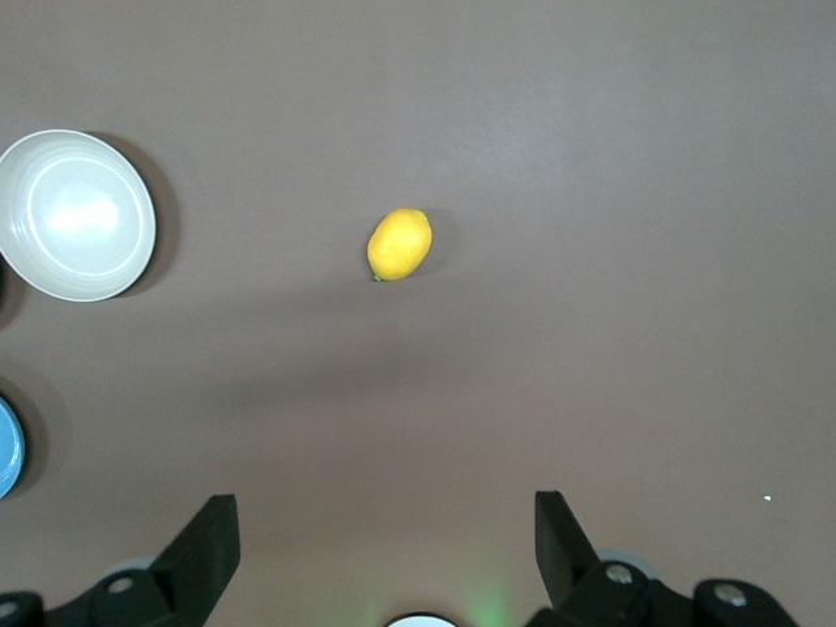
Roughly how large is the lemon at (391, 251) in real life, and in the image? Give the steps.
True span ~ 8.2 cm
Edge pixels: (373, 270), (426, 217)
Apparent span = sqrt((426 - 373)**2 + (270 - 217)**2) = 75 px
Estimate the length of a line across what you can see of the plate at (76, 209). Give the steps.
True span ~ 20.0 cm
Edge pixels: (77, 132), (77, 301)
Apparent span = 301 - 132 = 169 px
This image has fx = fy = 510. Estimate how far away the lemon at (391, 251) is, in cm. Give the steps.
Distance from the camera = focal length * true span / apparent span = 510 * 8.2 / 75 = 55.8 cm
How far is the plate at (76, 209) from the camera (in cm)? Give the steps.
Distance from the camera = focal length * true span / apparent span = 510 * 20.0 / 169 = 60.4 cm
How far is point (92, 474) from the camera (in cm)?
68.9
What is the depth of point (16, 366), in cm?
65.9
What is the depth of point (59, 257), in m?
0.617
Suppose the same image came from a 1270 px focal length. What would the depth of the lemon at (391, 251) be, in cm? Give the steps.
Distance from the camera = focal length * true span / apparent span = 1270 * 8.2 / 75 = 138.9 cm
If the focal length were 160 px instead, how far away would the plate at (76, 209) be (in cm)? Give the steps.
Distance from the camera = focal length * true span / apparent span = 160 * 20.0 / 169 = 18.9 cm
